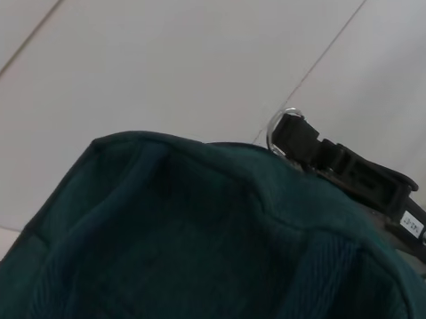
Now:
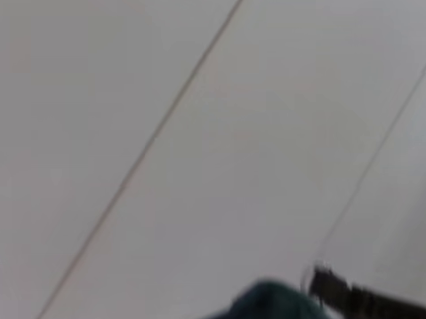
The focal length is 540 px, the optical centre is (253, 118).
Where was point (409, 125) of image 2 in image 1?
[363, 28]
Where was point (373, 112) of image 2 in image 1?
[330, 6]
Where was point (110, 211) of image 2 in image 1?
[13, 69]
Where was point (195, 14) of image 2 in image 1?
out of view
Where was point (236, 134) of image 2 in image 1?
[176, 3]
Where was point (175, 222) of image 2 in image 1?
[94, 95]
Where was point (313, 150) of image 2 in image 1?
[260, 38]
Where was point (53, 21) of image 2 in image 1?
out of view
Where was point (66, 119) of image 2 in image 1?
out of view
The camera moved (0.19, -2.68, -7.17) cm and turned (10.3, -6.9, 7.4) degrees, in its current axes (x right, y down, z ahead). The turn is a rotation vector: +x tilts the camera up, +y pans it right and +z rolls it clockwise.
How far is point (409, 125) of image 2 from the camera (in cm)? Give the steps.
In image 1: (363, 28)
Lens distortion: small
Corrected for the turn = (363, 28) rotated by (-10.3, 6.9, -7.4) degrees = (424, 107)
Parallax in y = 107 - 125 = -18 px
Pixels from centre = 107 - 118 = -11 px
Depth = (focal length · move down - pixels from centre · move ahead) / parallax = (540 · (-2.68) - (-11) · (-7.17)) / (-18) = (-1447.2 - 78.87) / (-18) = -1526.07 / (-18) = 84.8 cm
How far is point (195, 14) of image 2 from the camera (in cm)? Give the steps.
In image 1: out of view, so can't triangulate
Depth ≈ 51.1 cm
